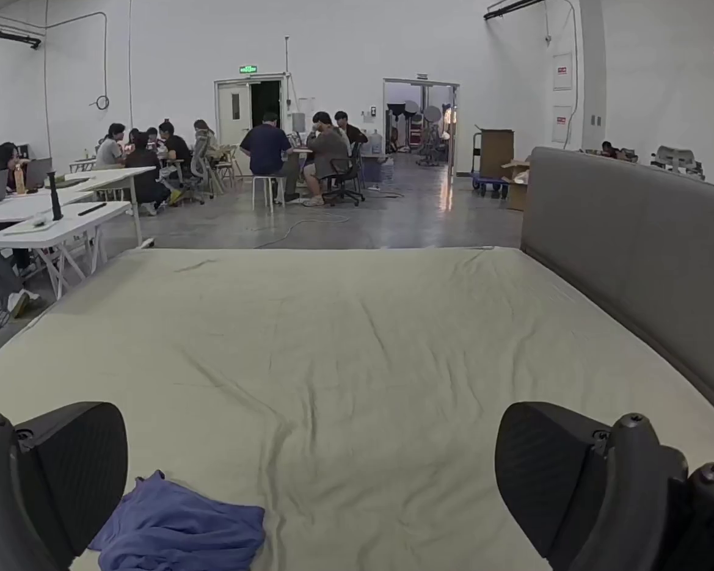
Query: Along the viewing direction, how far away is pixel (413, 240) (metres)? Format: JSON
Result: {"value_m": 3.362}
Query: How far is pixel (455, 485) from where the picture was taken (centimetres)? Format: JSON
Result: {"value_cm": 54.4}
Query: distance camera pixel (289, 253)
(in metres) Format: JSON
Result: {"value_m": 1.517}
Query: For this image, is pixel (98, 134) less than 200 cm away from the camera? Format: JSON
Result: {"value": false}
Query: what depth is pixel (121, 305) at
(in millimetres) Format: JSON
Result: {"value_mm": 999}
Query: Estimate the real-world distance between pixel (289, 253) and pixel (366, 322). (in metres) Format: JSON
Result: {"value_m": 0.646}
